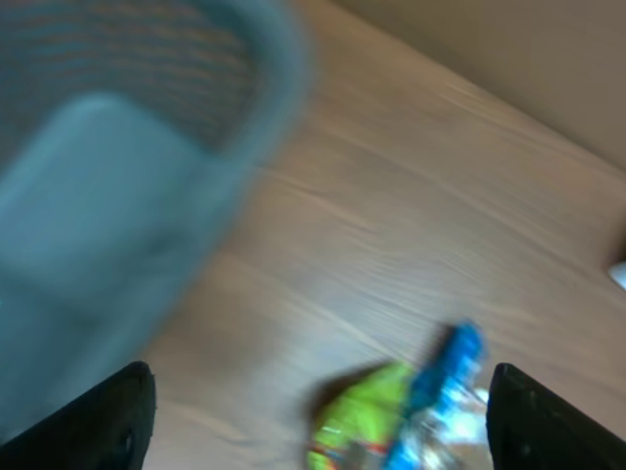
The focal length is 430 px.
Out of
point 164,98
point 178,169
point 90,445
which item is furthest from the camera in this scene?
point 178,169

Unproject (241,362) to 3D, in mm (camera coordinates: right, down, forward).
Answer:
(-80, 143, 477)

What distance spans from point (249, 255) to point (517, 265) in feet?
1.116

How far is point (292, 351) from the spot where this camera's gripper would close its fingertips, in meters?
0.404

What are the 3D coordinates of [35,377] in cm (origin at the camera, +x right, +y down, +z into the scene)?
(-27.6, 14.2, 42.0)

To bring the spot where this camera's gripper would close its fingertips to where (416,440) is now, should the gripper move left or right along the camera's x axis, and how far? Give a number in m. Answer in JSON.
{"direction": "right", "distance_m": 0.107}

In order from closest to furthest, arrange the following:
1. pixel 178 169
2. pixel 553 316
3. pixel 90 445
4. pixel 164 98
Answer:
pixel 90 445 < pixel 164 98 < pixel 178 169 < pixel 553 316

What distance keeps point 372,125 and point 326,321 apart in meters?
0.260

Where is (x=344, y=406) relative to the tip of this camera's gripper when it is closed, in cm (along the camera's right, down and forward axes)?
(3.1, 13.3, 31.5)

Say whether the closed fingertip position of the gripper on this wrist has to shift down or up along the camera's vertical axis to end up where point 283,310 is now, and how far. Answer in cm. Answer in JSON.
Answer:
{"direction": "down", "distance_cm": 5.3}

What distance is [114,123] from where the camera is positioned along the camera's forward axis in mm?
484

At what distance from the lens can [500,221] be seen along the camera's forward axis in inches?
21.71

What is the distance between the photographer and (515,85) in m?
0.578

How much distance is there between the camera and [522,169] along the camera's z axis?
572 mm

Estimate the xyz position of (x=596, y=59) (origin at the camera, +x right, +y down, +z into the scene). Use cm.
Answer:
(33.0, -20.4, 48.5)

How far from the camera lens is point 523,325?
0.525m

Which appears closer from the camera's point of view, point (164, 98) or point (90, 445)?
point (90, 445)

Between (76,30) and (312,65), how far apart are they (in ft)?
0.922

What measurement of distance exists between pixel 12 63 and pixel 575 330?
0.686 metres

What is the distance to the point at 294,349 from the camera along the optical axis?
19.17 inches

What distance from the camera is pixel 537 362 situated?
1.699 ft

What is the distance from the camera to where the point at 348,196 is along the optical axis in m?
0.534

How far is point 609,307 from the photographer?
1.786 feet

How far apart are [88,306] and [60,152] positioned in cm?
17.4

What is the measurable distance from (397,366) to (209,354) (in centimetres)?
21.2

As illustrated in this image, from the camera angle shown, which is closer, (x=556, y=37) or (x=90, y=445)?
(x=90, y=445)
